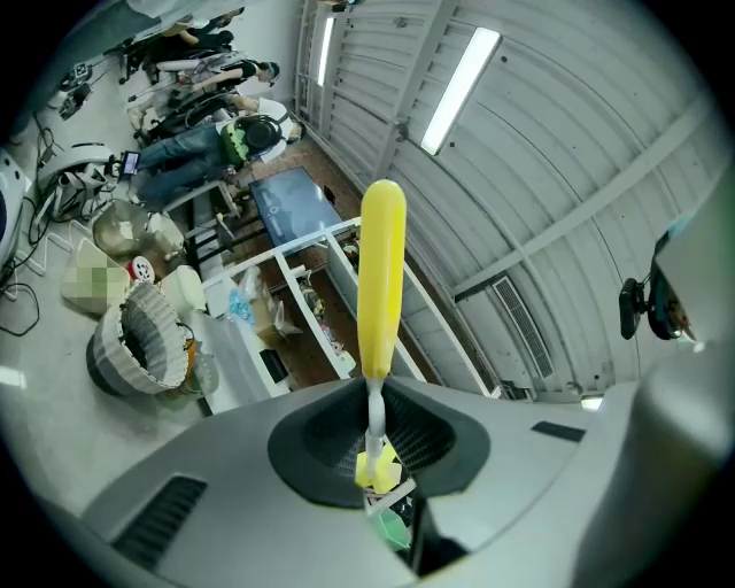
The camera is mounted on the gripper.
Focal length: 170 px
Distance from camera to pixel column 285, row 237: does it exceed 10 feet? No
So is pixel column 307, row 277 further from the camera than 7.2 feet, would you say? No
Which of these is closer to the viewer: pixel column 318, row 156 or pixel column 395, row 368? Pixel column 395, row 368
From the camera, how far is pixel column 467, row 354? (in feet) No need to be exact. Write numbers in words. Seven feet
